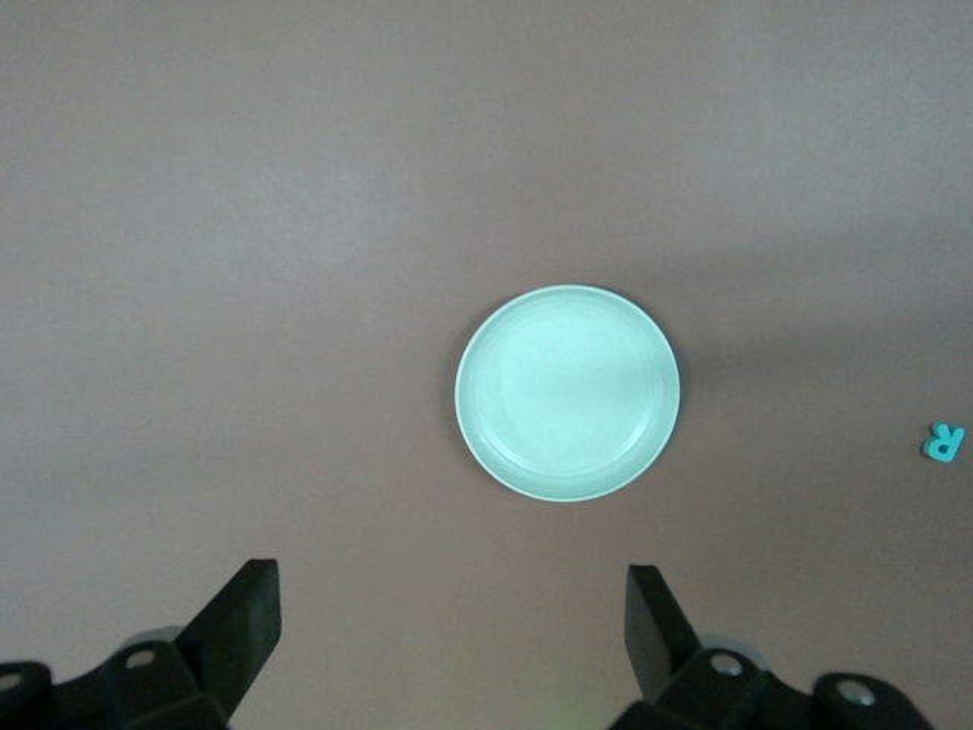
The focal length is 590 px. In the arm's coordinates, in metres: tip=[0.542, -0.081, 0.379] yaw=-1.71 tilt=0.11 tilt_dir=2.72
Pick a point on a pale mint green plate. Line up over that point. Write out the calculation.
Pale mint green plate: at (569, 373)
Where the gripper would land: (492, 358)
Error right in the image: about 0.070 m
Error up in the image: about -0.015 m
Image right, in the arm's axes = (cos(yaw), sin(yaw)) = (cos(-1.71), sin(-1.71)) = (-0.139, -0.990)
Image up, in the arm's axes = (-sin(yaw), cos(yaw)) = (0.990, -0.139)
Move = error right * image right + error up * image up = 0.070 * (-0.139, -0.990) + (-0.015) * (0.990, -0.139) = (-0.025, -0.067) m
Goal = tip + move = (0.542, -0.081) + (-0.025, -0.067) = (0.517, -0.148) m
Distance to move = sqrt((-0.025)^2 + (-0.067)^2) = 0.072 m
Lined up before moving (within 0.02 m)? 0.072 >= 0.02, so no
